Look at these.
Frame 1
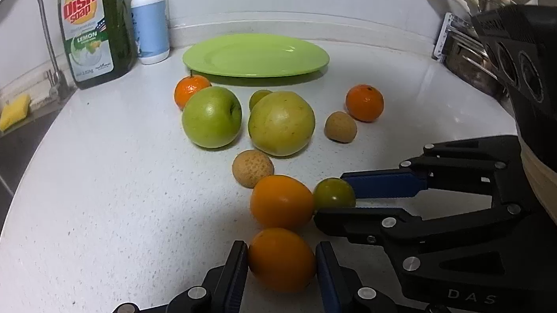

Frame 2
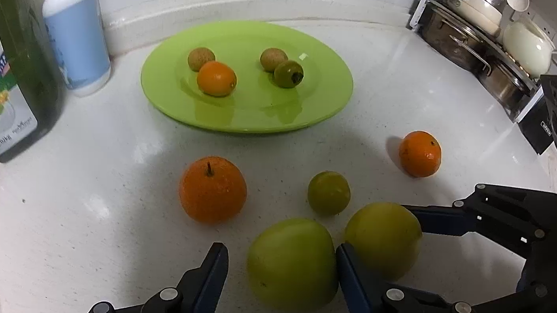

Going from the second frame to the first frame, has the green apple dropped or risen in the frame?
risen
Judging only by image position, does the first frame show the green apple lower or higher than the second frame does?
higher
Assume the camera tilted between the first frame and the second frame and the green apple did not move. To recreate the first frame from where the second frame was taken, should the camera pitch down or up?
down
